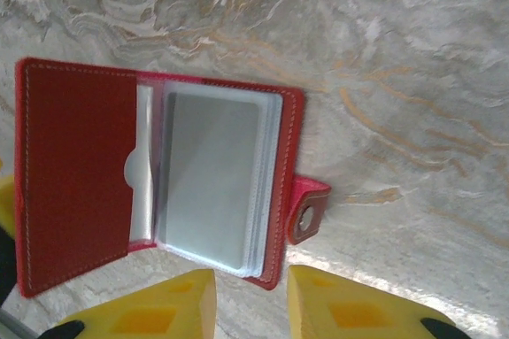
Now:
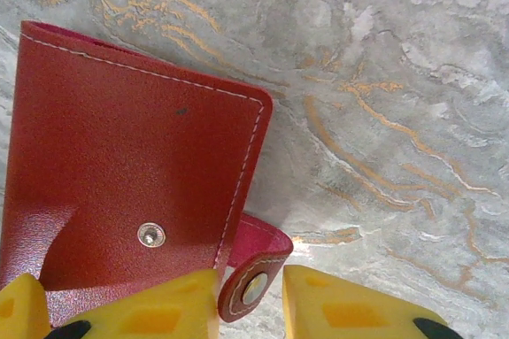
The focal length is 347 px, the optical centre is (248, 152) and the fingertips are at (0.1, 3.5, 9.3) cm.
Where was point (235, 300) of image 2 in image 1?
[296, 228]
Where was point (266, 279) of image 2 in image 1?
[313, 212]
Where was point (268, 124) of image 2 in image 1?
[305, 111]
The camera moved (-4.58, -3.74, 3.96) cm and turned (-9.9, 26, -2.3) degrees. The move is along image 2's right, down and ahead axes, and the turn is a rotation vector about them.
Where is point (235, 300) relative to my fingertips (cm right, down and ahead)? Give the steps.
Match in image 1: (296, 228)
Lens distortion: small
Corrected for the turn = (296, 228) rotated by (9.9, -26, 2.3) degrees = (133, 166)
Parallax in y = 166 - 300 = -134 px
Pixels from centre = 166 - 152 = 14 px
Depth = (focal length · move down - pixels from centre · move ahead) / parallax = (347 · (-3.74) - 14 · 3.96) / (-134) = (-1297.78 - 55.44) / (-134) = -1353.22 / (-134) = 10.1 cm
Right of the camera = (x - centre x) · depth / focal length = (235 - 248) · 10.1 / 347 = -0.4 cm
Down from the camera = (y - centre y) · depth / focal length = (300 - 152) · 10.1 / 347 = 4.3 cm
From the fingertips = (right, down, depth) - fingertips = (-0.4, 4.3, 10.1) - (0.1, 3.5, 9.3) = (-0.5, 0.8, 0.8) cm
Between the fingers? maybe
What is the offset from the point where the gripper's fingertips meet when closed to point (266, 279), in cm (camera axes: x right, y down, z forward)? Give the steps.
Match in image 1: (313, 212)
Lens distortion: small
Corrected for the turn = (313, 212) rotated by (9.9, -26, 2.3) degrees = (151, 150)
Parallax in y = 150 - 279 = -129 px
Pixels from centre = 150 - 152 = -2 px
Depth = (focal length · move down - pixels from centre · move ahead) / parallax = (347 · (-3.74) - (-2) · 3.96) / (-129) = (-1297.78 - (-7.92)) / (-129) = -1289.86 / (-129) = 10.0 cm
Right of the camera = (x - centre x) · depth / focal length = (266 - 248) · 10.0 / 347 = 0.5 cm
Down from the camera = (y - centre y) · depth / focal length = (279 - 152) · 10.0 / 347 = 3.7 cm
From the fingertips = (right, down, depth) - fingertips = (0.5, 3.7, 10.0) - (0.1, 3.5, 9.3) = (0.4, 0.2, 0.7) cm
Between the fingers? maybe
